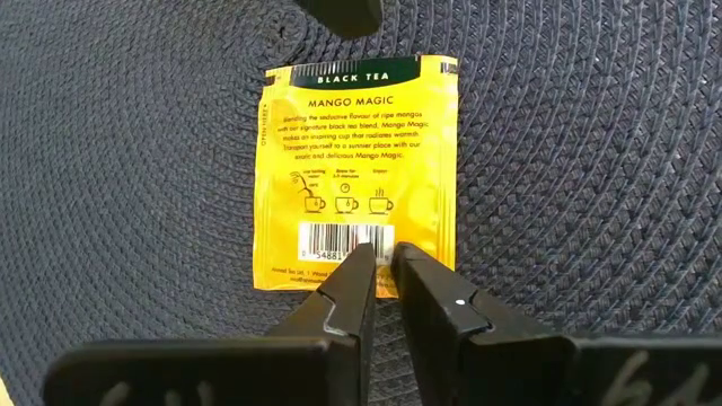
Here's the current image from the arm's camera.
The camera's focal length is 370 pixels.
Query: How far does the yellow tea packet at pixel (358, 173) lie from the point of view of this shot, in inches? Digits only.
Result: 4.1
Query: Which is farther from the spot the photo was taken from, the point at (52, 209) or the point at (410, 302)?
Result: point at (52, 209)
Query: What's the camera depth reading for the point at (96, 310), in inches? Digits only.
Result: 5.4
Query: Tell me the distance from the camera to the point at (670, 273). Measure in inches. Digits only.
Result: 3.2
Query: Figure out whether the point at (292, 138) or the point at (675, 307) is nearer the camera.
Result: point at (675, 307)
Query: how far away is the point at (410, 302) from the yellow tea packet at pixel (358, 173)
Measure in inches. Digits only.
Result: 1.5
Query: Next, the distance between the point at (292, 138) and the point at (675, 307). Measure in inches. Digits only.
Result: 4.1
Query: Let me know the depth of the point at (222, 312). Measure in inches. Digits only.
Result: 4.7
